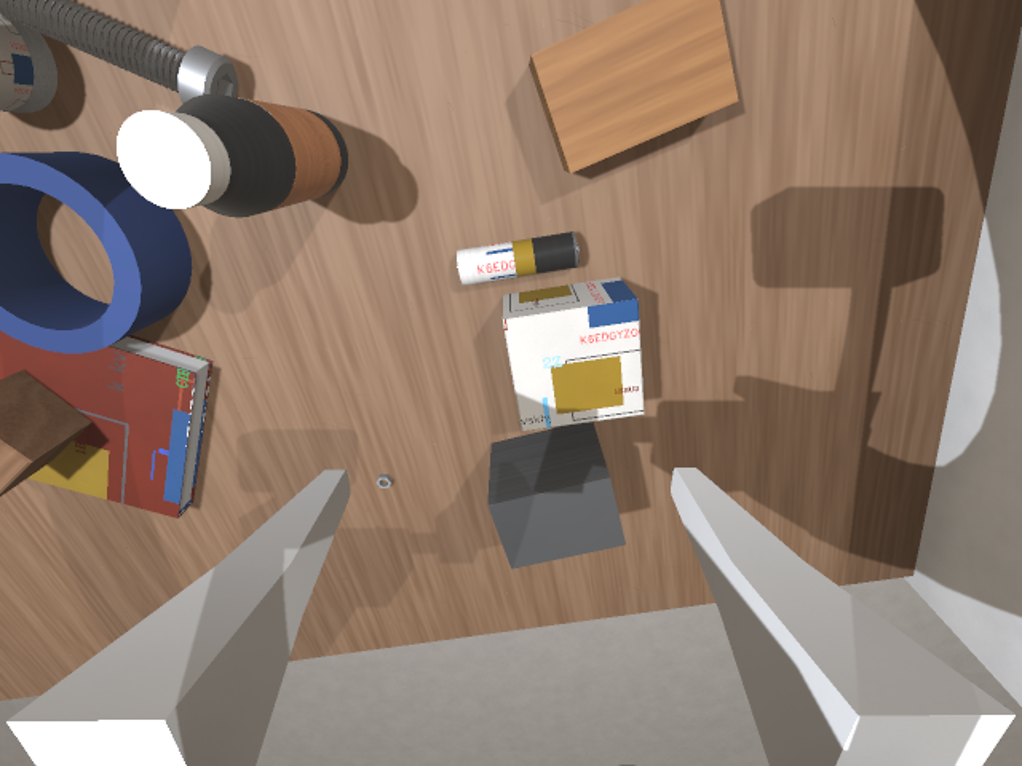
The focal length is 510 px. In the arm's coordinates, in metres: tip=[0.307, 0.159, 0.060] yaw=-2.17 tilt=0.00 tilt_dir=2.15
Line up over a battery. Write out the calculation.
Battery: pixel (518, 259)
Where the gripper would land: (509, 342)
Offset right in the picture ≈ 0.006 m
Offset up in the picture ≈ 0.039 m
Picture right, in the arm's axes = (cos(yaw), sin(yaw)) = (cos(-2.17), sin(-2.17)) = (-0.564, -0.826)
Picture up, in the arm's axes = (-sin(yaw), cos(yaw)) = (0.826, -0.564)
Move = offset right × picture right + offset up × picture up = 0.006 × (-0.564, -0.826) + 0.039 × (0.826, -0.564) = (0.029, -0.027) m
Goal = tip + move = (0.307, 0.159) + (0.029, -0.027) = (0.336, 0.132) m
Distance to move = √(0.029² + (-0.027)²) = 0.040 m
Already lined up (within 0.02 m)? 0.040 ≥ 0.02, so no
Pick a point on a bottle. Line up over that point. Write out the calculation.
Bottle: pixel (232, 155)
Where the gripper would land: (509, 342)
Offset right in the picture ≈ -0.098 m
Offset up in the picture ≈ 0.096 m
Picture right, in the arm's axes = (cos(yaw), sin(yaw)) = (cos(-2.17), sin(-2.17)) = (-0.564, -0.826)
Picture up, in the arm's axes = (-sin(yaw), cos(yaw)) = (0.826, -0.564)
Move = offset right × picture right + offset up × picture up = -0.098 × (-0.564, -0.826) + 0.096 × (0.826, -0.564) = (0.135, 0.027) m
Goal = tip + move = (0.307, 0.159) + (0.135, 0.027) = (0.442, 0.186) m
Distance to move = √(0.135² + 0.027²) = 0.138 m
Already lined up (within 0.02 m)? 0.138 ≥ 0.02, so no
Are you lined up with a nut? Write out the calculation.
Nut: pixel (384, 484)
Where the gripper would land: (509, 342)
Offset right in the picture ≈ -0.095 m
Offset up in the picture ≈ -0.132 m
Picture right, in the arm's axes = (cos(yaw), sin(yaw)) = (cos(-2.17), sin(-2.17)) = (-0.564, -0.826)
Picture up, in the arm's axes = (-sin(yaw), cos(yaw)) = (0.826, -0.564)
Move = offset right × picture right + offset up × picture up = -0.095 × (-0.564, -0.826) + (-0.132) × (0.826, -0.564) = (-0.055, 0.153) m
Goal = tip + move = (0.307, 0.159) + (-0.055, 0.153) = (0.252, 0.312) m
Distance to move = √((-0.055)² + 0.153²) = 0.163 m
Lined up (within 0.02 m)? 0.163 ≥ 0.02, so no
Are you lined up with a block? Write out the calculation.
Block: pixel (553, 495)
Where the gripper would land: (509, 342)
Offset right in the picture ≈ 0.025 m
Offset up in the picture ≈ -0.090 m
Picture right, in the arm's axes = (cos(yaw), sin(yaw)) = (cos(-2.17), sin(-2.17)) = (-0.564, -0.826)
Picture up, in the arm's axes = (-sin(yaw), cos(yaw)) = (0.826, -0.564)
Move = offset right × picture right + offset up × picture up = 0.025 × (-0.564, -0.826) + (-0.090) × (0.826, -0.564) = (-0.088, 0.030) m
Goal = tip + move = (0.307, 0.159) + (-0.088, 0.030) = (0.219, 0.189) m
Distance to move = √((-0.088)² + 0.030²) = 0.093 m
Lined up (within 0.02 m)? 0.093 ≥ 0.02, so no
